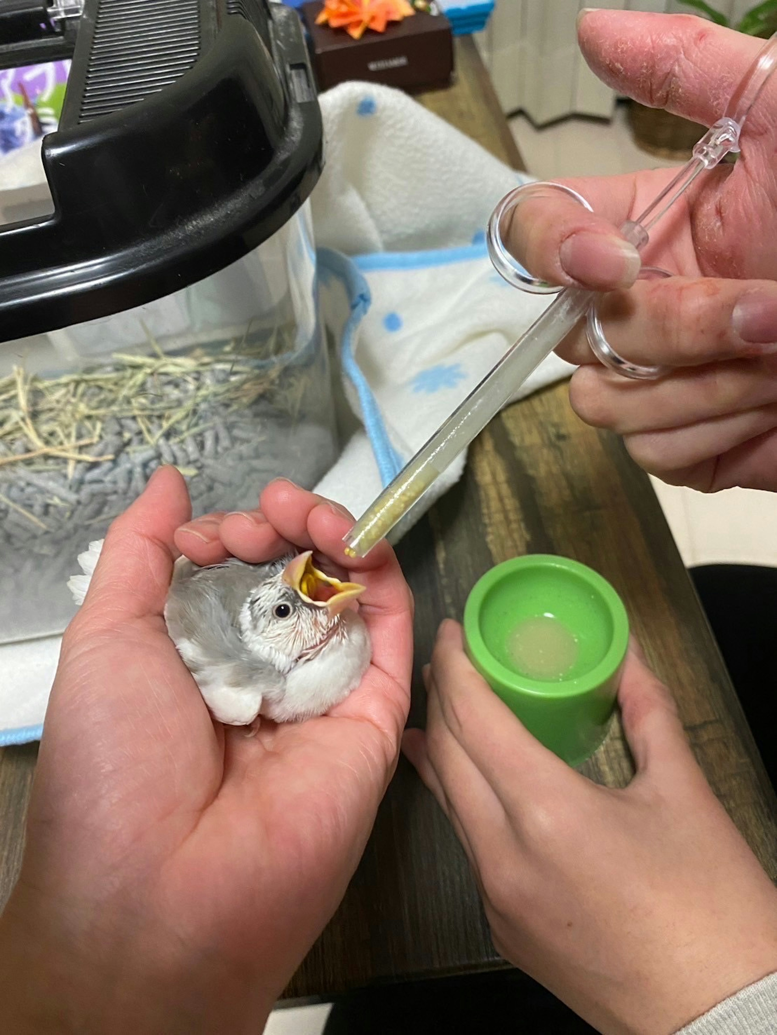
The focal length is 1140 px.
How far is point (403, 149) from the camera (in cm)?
45.1
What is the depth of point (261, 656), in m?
0.310
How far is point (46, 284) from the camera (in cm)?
28.0
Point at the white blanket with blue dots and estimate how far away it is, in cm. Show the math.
Pixel: (408, 281)
Edge pixels: (399, 92), (414, 521)
Apparent size = sqrt((414 - 399)**2 + (521 - 92)**2) = 429 px
Actual size ~ 17.0 cm
Depth = focal length * actual size / apparent size = 1140 * 17.0 / 429 = 45.2 cm
